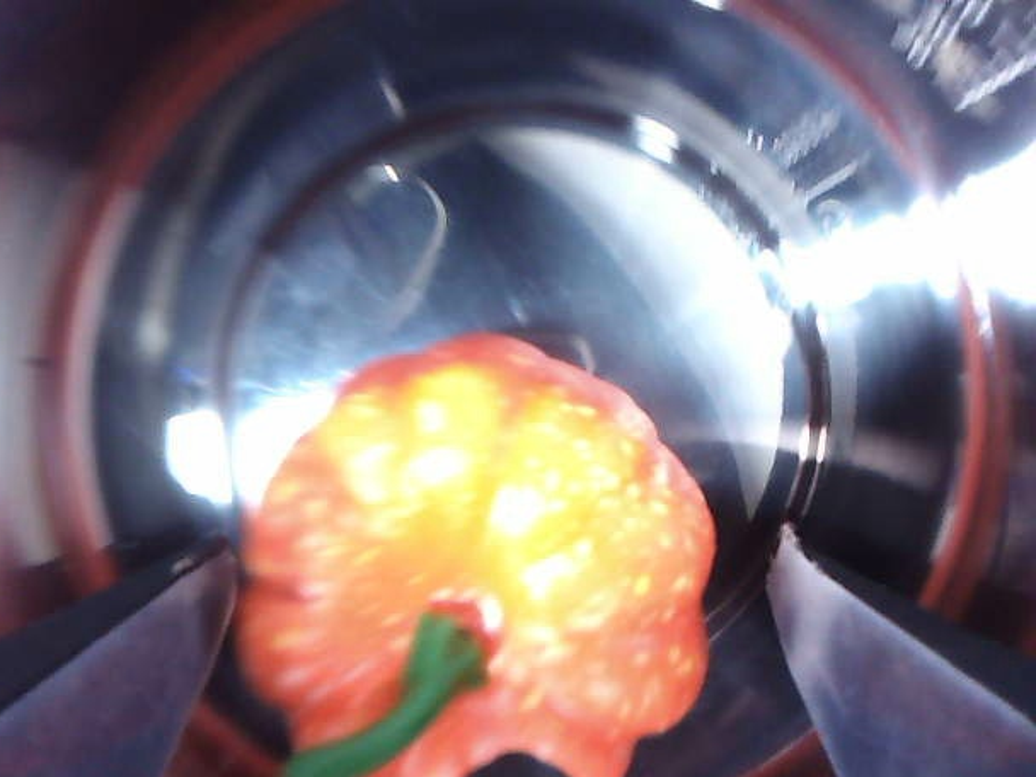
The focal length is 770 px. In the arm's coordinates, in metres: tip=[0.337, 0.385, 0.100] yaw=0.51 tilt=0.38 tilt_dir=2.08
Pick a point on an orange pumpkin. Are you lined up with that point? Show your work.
Orange pumpkin: at (476, 494)
Where the gripper would land: (503, 555)
Gap right in the image ≈ -0.005 m
Gap up in the image ≈ 0.014 m
Image right, in the arm's axes = (cos(yaw), sin(yaw)) = (cos(0.51), sin(0.51)) = (0.873, 0.488)
Image up, in the arm's axes = (-sin(yaw), cos(yaw)) = (-0.488, 0.873)
Move = gap right × image right + gap up × image up = -0.005 × (0.873, 0.488) + 0.014 × (-0.488, 0.873) = (-0.011, 0.010) m
Target = tip + move = (0.337, 0.385) + (-0.011, 0.010) = (0.326, 0.395) m
Distance to move = √((-0.011)² + 0.010²) = 0.015 m
Lined up (within 0.02 m)? 0.015 < 0.02, so yes
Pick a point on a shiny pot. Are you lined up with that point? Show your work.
Shiny pot: at (627, 205)
Where the gripper would land: (503, 555)
Gap right in the image ≈ 0.022 m
Gap up in the image ≈ 0.063 m
Image right, in the arm's axes = (cos(yaw), sin(yaw)) = (cos(0.51), sin(0.51)) = (0.873, 0.488)
Image up, in the arm's axes = (-sin(yaw), cos(yaw)) = (-0.488, 0.873)
Move = gap right × image right + gap up × image up = 0.022 × (0.873, 0.488) + 0.063 × (-0.488, 0.873) = (-0.012, 0.066) m
Target = tip + move = (0.337, 0.385) + (-0.012, 0.066) = (0.325, 0.451) m
Distance to move = √((-0.012)² + 0.066²) = 0.067 m
Lined up (within 0.02 m)? 0.067 ≥ 0.02, so no
